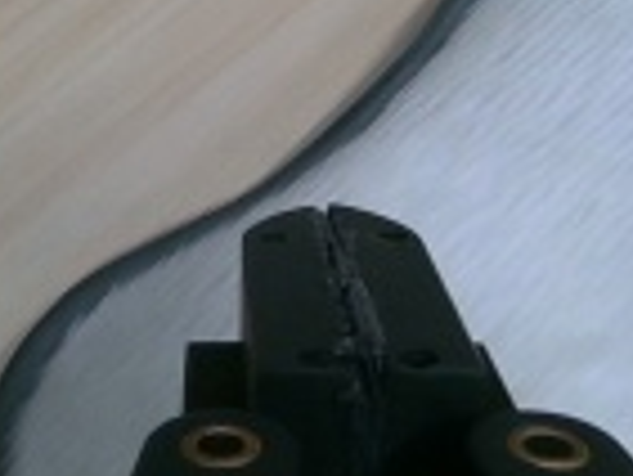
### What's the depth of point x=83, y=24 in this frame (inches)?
Its depth is about 6.6 in.

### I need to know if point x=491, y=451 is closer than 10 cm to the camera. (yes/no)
yes

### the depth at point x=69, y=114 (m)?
Looks like 0.160 m.

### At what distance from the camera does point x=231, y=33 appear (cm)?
17.4 cm from the camera.

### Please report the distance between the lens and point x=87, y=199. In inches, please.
Looks like 6.1 in.

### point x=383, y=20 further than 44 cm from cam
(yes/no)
no

